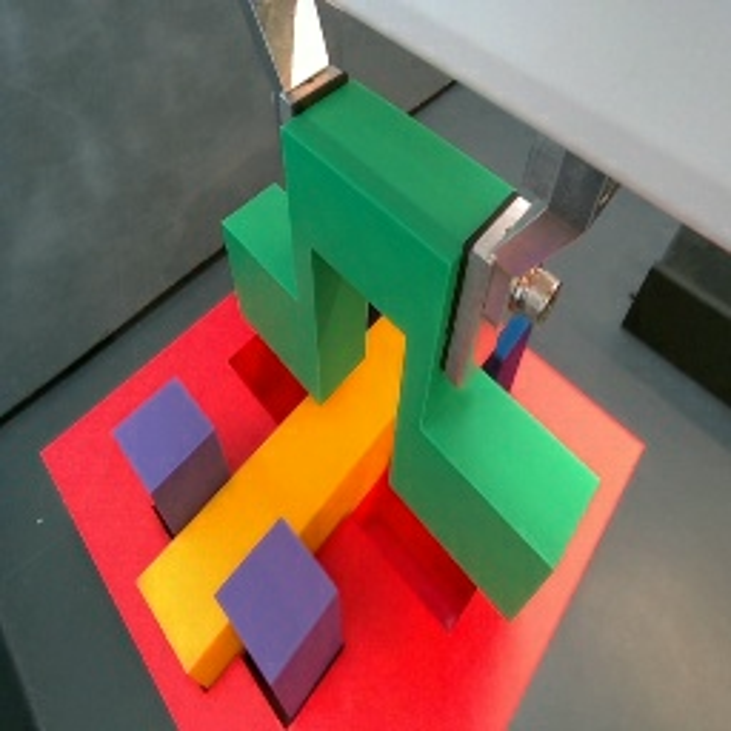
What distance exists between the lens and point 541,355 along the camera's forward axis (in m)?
0.337

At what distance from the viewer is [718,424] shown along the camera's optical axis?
0.309 m

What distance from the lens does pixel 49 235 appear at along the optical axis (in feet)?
1.032

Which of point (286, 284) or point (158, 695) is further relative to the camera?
point (158, 695)

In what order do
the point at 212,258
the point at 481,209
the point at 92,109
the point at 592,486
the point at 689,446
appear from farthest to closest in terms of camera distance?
the point at 212,258, the point at 92,109, the point at 689,446, the point at 592,486, the point at 481,209

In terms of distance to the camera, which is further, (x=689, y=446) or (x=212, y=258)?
(x=212, y=258)

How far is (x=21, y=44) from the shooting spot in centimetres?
30.4

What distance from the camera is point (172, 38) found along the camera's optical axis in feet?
1.164

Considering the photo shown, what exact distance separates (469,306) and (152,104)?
33.1 centimetres

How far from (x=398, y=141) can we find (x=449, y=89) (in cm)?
44.7

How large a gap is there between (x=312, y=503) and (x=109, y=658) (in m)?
0.143

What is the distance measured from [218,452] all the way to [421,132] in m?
0.122

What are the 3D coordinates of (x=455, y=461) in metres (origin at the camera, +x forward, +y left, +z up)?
(0.148, -0.033, -0.023)

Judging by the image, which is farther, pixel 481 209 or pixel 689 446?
pixel 689 446

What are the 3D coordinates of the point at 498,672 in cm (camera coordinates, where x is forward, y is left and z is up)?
(18.7, -6.0, -9.6)

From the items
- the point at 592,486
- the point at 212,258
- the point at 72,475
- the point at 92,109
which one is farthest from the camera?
the point at 212,258

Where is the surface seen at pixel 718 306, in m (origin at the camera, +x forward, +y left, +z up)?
(0.295, -0.240, 0.031)

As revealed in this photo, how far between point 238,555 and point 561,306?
0.965 ft

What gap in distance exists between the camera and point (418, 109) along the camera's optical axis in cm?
50.3

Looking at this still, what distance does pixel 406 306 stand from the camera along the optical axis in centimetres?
12.8

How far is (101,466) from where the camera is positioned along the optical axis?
0.231 meters

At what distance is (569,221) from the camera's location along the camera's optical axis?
0.302 feet

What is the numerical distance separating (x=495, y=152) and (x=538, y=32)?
0.439 meters
